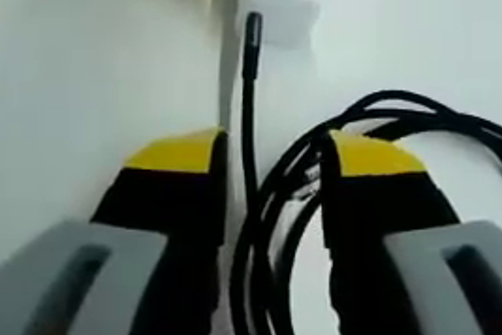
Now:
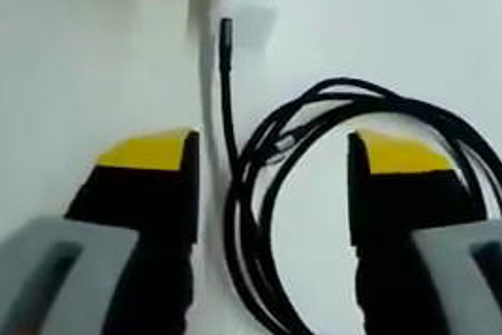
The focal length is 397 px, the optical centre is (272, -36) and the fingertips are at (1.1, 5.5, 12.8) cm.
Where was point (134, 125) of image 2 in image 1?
[161, 124]
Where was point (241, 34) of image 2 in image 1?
[272, 32]
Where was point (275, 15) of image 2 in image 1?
[315, 9]
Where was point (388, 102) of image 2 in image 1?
[441, 119]
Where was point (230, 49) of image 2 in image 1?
[257, 51]
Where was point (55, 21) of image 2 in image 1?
[69, 8]
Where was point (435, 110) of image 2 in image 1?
[493, 128]
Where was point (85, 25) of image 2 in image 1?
[101, 12]
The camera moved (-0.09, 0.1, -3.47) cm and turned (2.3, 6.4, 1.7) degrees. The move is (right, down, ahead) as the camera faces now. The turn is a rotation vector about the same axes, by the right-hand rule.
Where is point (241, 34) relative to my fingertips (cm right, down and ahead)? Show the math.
In image 1: (272, 32)
Lens distortion: small
Without the rotation = (272, 32) rotated by (-2.3, -6.4, -1.7) degrees = (230, 50)
Disparity in y = 50 - 34 = 16 px
Pixels from centre = 50 - (-36) = 86 px
Depth = (focal length * move down - pixels from centre * move ahead) / disparity = (397 * 0.1 - 86 * (-3.47)) / 16 = (39.7 - (-298.42)) / 16 = 338.12 / 16 = 21.1 cm
Right of the camera = (x - centre x) * depth / focal length = (241 - 272) * 21.1 / 397 = -1.6 cm
Down from the camera = (y - centre y) * depth / focal length = (34 - (-36)) * 21.1 / 397 = 3.7 cm
From the fingertips = (right, down, depth) - fingertips = (-1.6, 3.7, 21.1) - (1.1, 5.5, 12.8) = (-2.7, -1.8, 8.3) cm
Would the fingertips close on that exact spot? no
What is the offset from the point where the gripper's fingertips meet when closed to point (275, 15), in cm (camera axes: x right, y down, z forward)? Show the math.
In image 1: (315, 9)
Lens distortion: small
Without the rotation = (315, 9) rotated by (-2.3, -6.4, -1.7) degrees = (272, 24)
Disparity in y = 24 - 15 = 9 px, too small to triangulate
Estimated depth ~ 21.2 cm
Right of the camera = (x - centre x) * depth / focal length = (275 - 272) * 21.2 / 397 = 0.2 cm
Down from the camera = (y - centre y) * depth / focal length = (15 - (-36)) * 21.2 / 397 = 2.7 cm
From the fingertips = (right, down, depth) - fingertips = (0.2, 2.7, 21.2) - (1.1, 5.5, 12.8) = (-0.9, -2.8, 8.4) cm
Would the fingertips close on that exact spot? no
